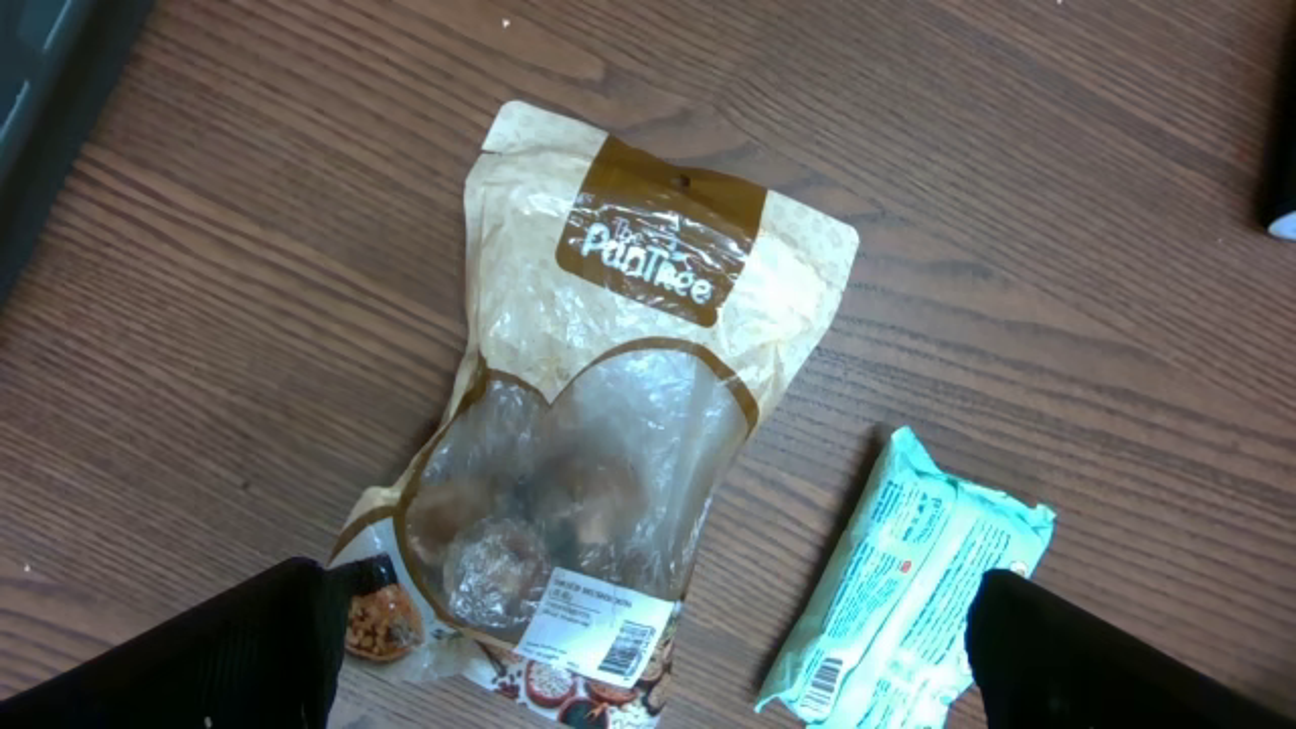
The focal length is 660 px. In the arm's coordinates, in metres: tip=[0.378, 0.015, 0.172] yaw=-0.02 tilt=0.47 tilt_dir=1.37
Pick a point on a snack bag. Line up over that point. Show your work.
Snack bag: pixel (608, 406)
Where the gripper would land: (610, 460)
Error right in the picture ≈ 0.000 m
Error up in the picture ≈ 0.020 m
Picture right, in the arm's axes = (cos(yaw), sin(yaw)) = (cos(-0.02), sin(-0.02)) = (1.000, -0.020)
Picture up, in the arm's axes = (-sin(yaw), cos(yaw)) = (0.020, 1.000)
Move = error right × picture right + error up × picture up = 0.000 × (1.000, -0.020) + 0.020 × (0.020, 1.000) = (0.000, 0.020) m
New position = tip + move = (0.378, 0.015) + (0.000, 0.020) = (0.378, 0.035) m
Distance to move = √(0.000² + 0.020²) = 0.02000 m
Lined up before moving (within 0.02 m)? 0.02000 ≥ 0.02, so no
